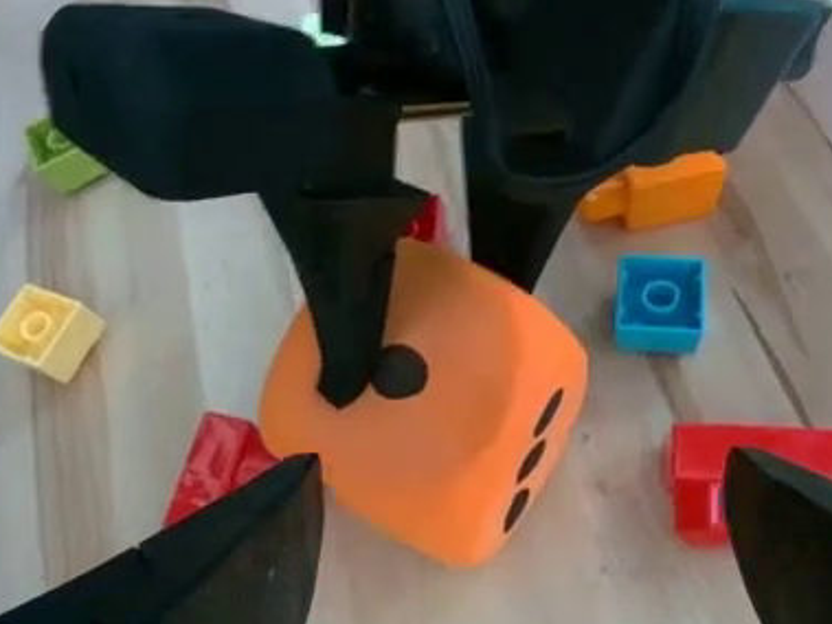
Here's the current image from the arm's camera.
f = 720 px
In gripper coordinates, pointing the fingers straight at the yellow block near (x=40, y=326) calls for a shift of 0.197 metres to the left and 0.034 metres down.
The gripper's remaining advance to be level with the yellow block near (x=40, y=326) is 0.197 metres.
